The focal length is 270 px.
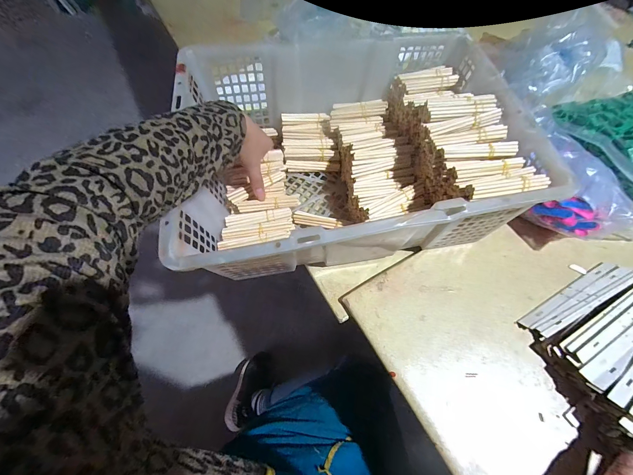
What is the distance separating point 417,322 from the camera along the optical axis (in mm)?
414

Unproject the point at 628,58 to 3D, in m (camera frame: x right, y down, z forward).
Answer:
(0.856, -0.490, 0.754)

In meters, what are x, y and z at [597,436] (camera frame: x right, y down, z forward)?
(0.345, 0.244, 0.338)

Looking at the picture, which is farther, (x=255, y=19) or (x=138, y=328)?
(x=138, y=328)

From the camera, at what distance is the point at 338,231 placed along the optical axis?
11.66 inches

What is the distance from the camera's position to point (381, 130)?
0.492 m

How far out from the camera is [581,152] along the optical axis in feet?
1.473

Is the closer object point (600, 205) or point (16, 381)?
point (16, 381)

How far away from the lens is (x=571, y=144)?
1.496 ft

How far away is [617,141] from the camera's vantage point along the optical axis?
44.2cm

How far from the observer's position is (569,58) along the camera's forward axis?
52.7cm

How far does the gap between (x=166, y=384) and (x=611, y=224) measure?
1.173 m

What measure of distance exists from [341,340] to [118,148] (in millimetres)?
929

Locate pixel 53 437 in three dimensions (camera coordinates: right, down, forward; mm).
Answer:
(-120, 91, 125)

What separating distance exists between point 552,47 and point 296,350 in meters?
1.089

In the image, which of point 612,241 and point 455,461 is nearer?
point 455,461

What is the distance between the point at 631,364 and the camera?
34.6cm

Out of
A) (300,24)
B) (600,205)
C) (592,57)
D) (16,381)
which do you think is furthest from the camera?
(300,24)

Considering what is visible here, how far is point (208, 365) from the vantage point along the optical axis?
1.102 meters

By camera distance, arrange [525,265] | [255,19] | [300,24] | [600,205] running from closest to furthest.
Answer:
[600,205] → [525,265] → [300,24] → [255,19]

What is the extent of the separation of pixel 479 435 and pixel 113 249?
0.461 meters

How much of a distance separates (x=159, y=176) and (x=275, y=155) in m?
0.265

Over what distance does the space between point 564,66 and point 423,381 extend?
0.637 meters
